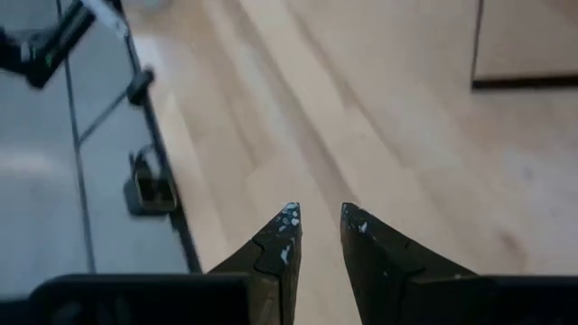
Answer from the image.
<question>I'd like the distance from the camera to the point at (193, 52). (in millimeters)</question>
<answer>~391 mm.</answer>
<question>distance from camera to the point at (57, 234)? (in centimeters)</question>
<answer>~215.5 cm.</answer>
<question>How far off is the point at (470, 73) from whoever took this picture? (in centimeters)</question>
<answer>~22.1 cm.</answer>
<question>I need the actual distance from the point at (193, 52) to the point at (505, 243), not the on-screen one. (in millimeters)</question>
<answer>~395 mm.</answer>
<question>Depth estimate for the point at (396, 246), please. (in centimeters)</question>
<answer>~7.0 cm.</answer>
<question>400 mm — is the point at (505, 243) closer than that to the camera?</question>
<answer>Yes.</answer>
